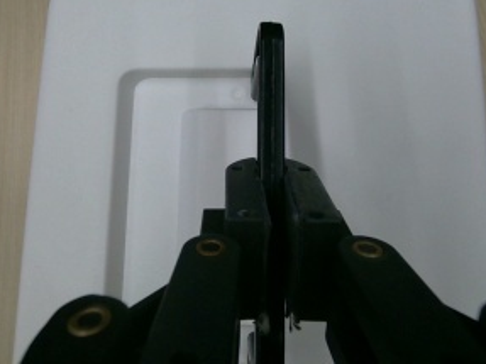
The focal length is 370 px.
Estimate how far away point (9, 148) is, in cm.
33.6
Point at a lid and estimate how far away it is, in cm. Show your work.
Position in the image: (380, 85)
Endpoints: (34, 155), (485, 120)
Size in the image = sqrt((485 - 34)^2 + (155 - 120)^2) = 452 px
Real size: about 14.9 cm
Distance = focal length * real size / size in the image = 370 * 14.9 / 452 = 12.2 cm
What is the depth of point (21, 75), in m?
0.350
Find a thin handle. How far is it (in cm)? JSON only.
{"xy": [269, 85], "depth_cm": 9.2}
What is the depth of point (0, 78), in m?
0.348
